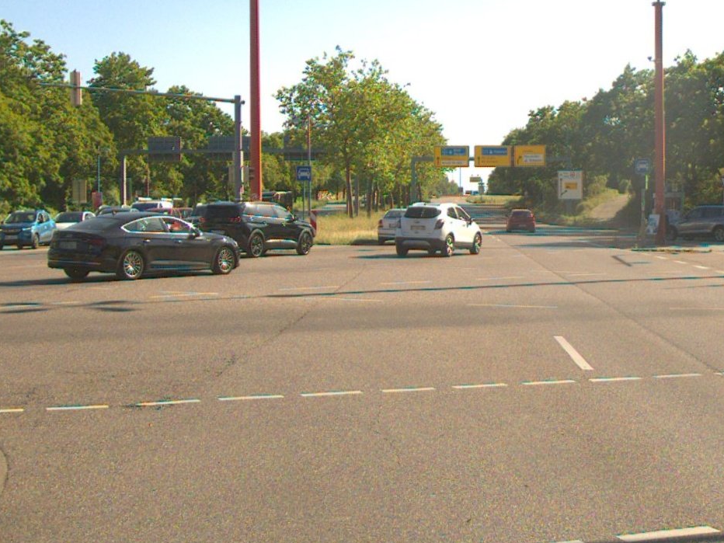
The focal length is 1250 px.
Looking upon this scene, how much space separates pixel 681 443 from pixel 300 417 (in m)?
2.87

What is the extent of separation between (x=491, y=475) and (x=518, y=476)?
165 mm

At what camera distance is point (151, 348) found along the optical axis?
1396 centimetres

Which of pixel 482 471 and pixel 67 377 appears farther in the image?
pixel 67 377

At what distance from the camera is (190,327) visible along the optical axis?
16.4 metres

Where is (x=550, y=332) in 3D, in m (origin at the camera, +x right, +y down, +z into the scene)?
(2.35, 0.73, 15.60)

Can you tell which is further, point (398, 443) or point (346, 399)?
point (346, 399)

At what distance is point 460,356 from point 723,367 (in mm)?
2710

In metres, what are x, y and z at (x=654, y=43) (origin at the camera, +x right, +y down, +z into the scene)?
(12.83, -9.54, 54.05)

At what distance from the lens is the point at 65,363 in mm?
12677

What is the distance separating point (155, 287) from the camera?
2414 cm

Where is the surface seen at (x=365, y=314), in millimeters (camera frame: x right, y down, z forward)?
(58, 588, 18213)

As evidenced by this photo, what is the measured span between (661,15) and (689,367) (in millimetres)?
44183

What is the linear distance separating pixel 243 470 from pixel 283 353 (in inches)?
227

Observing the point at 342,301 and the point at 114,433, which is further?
the point at 342,301

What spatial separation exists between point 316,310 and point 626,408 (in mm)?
9476

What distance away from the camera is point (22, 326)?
16452mm

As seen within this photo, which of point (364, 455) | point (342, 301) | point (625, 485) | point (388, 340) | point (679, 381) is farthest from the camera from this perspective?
point (342, 301)

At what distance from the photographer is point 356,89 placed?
7937 centimetres

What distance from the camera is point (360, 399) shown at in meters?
10.5

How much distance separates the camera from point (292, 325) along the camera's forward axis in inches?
653

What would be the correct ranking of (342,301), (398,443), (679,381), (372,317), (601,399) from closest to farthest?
(398,443)
(601,399)
(679,381)
(372,317)
(342,301)

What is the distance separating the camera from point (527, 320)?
17.5 metres
